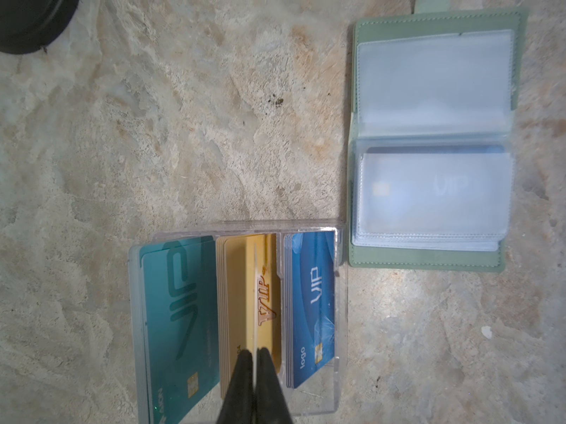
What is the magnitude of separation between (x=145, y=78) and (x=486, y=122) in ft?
0.793

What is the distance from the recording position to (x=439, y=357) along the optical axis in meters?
0.187

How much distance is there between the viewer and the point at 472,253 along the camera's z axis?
0.584ft

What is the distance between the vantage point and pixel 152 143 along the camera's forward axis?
0.179m

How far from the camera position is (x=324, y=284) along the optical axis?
160 millimetres

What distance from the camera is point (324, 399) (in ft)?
0.609

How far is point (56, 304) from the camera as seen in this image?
0.585 ft

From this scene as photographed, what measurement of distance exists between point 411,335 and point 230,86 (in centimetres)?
22.2

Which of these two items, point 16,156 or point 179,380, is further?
point 16,156

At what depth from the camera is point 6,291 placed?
17.7cm

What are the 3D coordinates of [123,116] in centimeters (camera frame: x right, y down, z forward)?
(-12.7, -7.1, 17.8)

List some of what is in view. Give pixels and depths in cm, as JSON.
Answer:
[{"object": "card holder", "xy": [434, 73], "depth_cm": 17.6}]

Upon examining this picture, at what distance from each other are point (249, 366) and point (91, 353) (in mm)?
195

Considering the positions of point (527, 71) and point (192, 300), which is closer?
point (192, 300)

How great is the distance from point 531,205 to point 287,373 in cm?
19.6

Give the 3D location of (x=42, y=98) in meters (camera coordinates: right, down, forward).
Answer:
(-0.197, -0.088, 0.176)

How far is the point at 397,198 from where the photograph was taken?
171mm

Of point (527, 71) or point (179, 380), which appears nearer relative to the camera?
point (179, 380)
